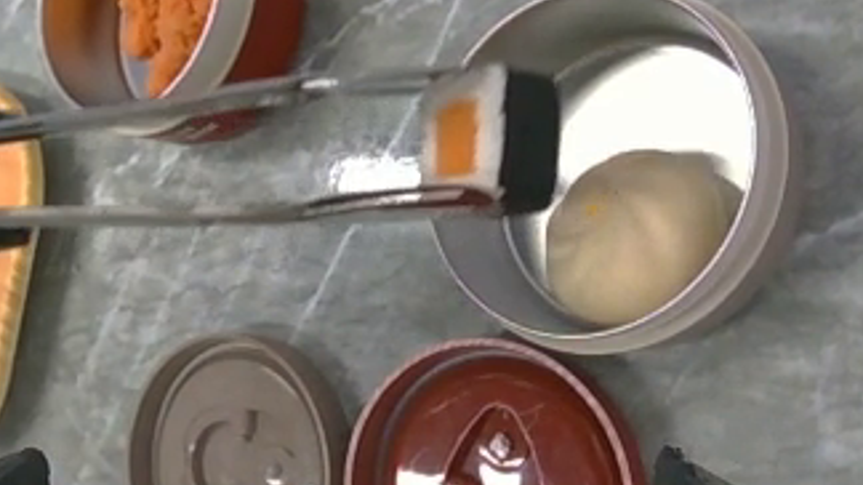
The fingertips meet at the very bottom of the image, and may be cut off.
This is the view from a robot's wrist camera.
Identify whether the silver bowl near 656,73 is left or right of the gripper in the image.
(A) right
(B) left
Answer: (A) right
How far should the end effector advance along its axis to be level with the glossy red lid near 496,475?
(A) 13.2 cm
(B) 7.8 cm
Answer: (A) 13.2 cm
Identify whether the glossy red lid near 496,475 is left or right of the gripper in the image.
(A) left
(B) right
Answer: (B) right
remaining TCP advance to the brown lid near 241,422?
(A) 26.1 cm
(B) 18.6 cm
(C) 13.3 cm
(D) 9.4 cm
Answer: (B) 18.6 cm
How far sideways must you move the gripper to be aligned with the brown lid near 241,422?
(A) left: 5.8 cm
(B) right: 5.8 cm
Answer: (A) left: 5.8 cm
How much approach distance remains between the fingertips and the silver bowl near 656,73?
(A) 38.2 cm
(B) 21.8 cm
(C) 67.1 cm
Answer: (B) 21.8 cm
